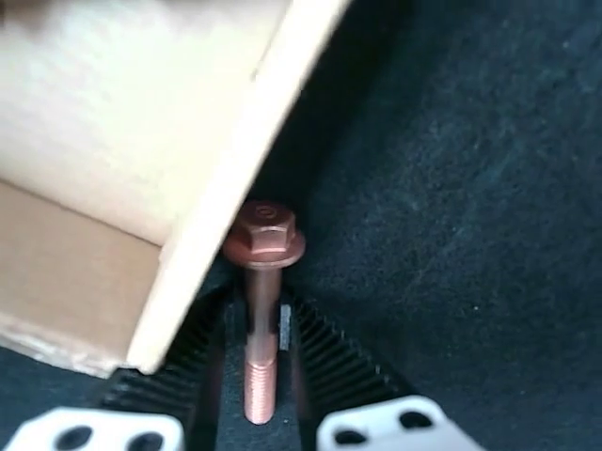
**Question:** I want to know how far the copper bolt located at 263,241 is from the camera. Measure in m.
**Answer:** 0.103 m

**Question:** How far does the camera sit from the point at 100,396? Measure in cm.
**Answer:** 8.0 cm

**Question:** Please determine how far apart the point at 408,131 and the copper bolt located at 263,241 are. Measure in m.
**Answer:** 0.045 m

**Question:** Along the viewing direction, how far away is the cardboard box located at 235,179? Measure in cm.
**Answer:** 6.6 cm

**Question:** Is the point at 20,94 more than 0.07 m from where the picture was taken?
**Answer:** yes

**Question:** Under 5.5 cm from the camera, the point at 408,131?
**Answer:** no

